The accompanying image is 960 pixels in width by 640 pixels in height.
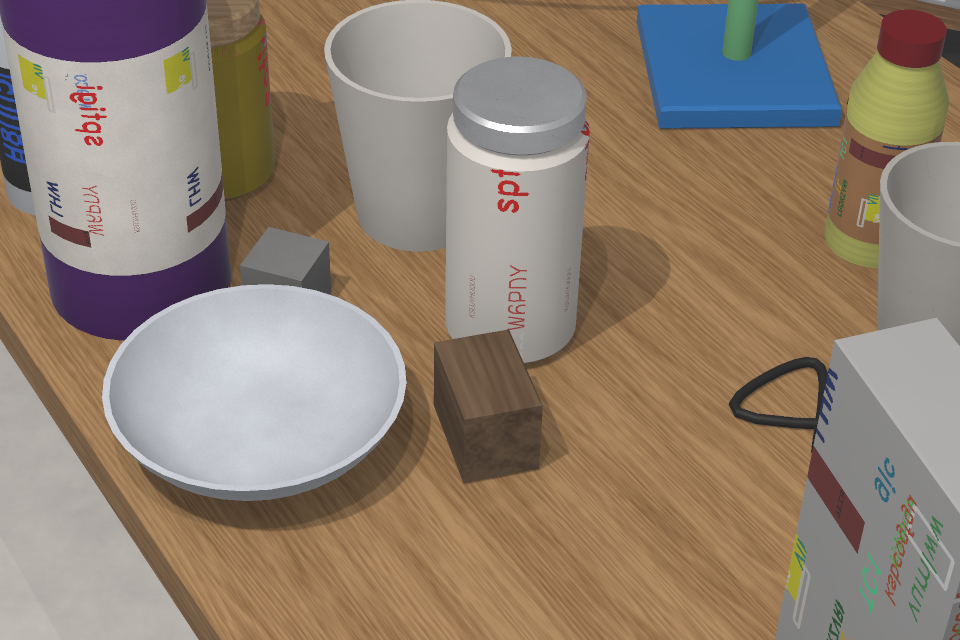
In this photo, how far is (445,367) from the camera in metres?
0.79

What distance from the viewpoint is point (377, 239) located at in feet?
3.00

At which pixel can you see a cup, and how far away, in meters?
[404,128], 0.848 meters

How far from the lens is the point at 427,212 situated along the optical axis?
0.89 meters

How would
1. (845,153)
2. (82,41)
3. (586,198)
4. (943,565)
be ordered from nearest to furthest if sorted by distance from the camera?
(943,565) → (82,41) → (845,153) → (586,198)

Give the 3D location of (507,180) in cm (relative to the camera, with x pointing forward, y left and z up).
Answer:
(77.1, -1.2, 5.9)

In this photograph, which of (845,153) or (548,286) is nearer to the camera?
(548,286)

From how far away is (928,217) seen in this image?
86.6 cm

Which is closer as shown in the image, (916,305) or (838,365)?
(838,365)

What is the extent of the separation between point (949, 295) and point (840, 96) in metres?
0.24

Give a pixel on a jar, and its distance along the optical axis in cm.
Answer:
(516, 203), 77.9 cm

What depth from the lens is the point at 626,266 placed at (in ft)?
2.97

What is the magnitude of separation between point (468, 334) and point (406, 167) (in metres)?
0.09

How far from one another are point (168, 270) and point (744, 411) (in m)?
0.27

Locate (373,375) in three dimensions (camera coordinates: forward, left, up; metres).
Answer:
(0.813, 0.048, -0.025)

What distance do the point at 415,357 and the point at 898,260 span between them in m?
0.23

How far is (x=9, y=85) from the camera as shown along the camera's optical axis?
87.5cm

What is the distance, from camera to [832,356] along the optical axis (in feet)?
1.96

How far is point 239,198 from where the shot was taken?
94.1 cm
